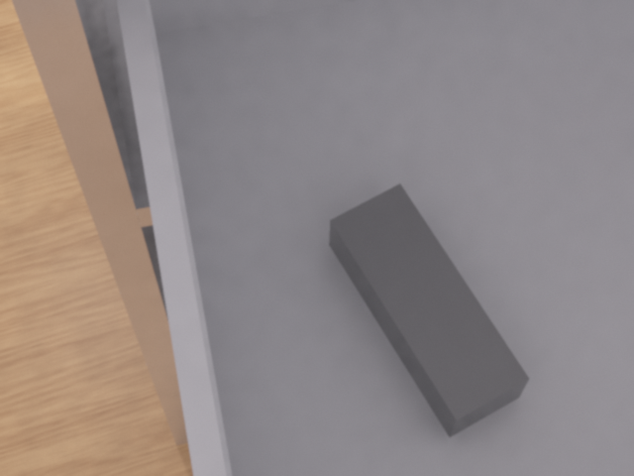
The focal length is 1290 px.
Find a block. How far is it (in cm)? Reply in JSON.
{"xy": [426, 310], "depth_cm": 43.3}
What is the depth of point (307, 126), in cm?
48.5
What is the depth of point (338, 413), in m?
0.442
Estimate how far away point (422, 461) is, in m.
0.435
